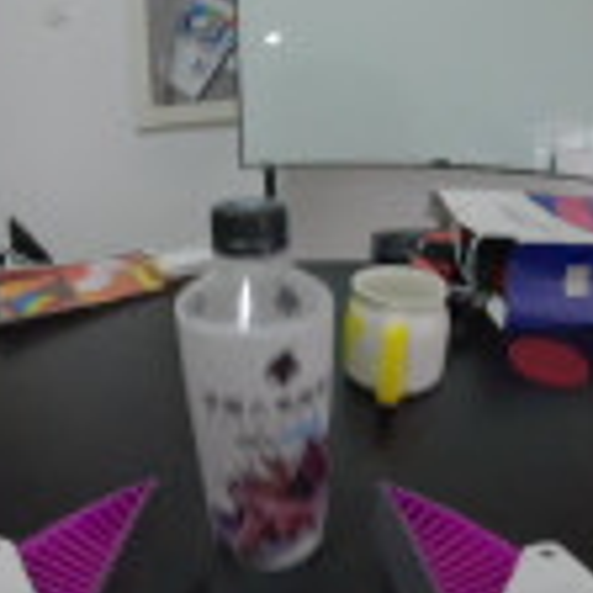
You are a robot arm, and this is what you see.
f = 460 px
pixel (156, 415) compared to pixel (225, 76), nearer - pixel (156, 415)
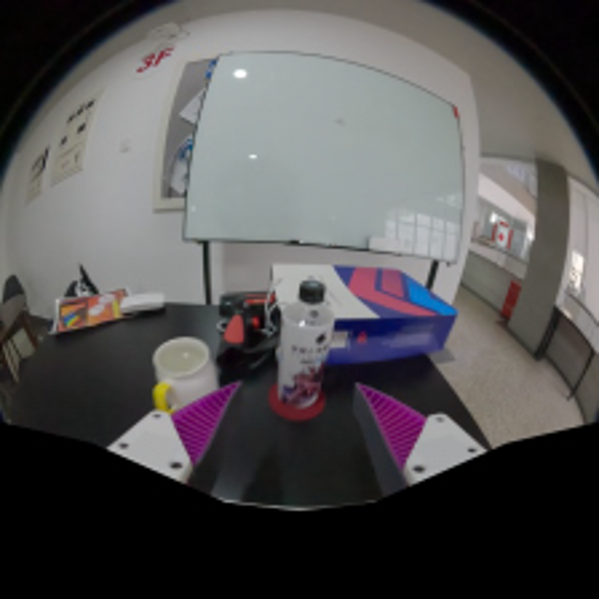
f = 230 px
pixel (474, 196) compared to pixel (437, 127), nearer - pixel (437, 127)
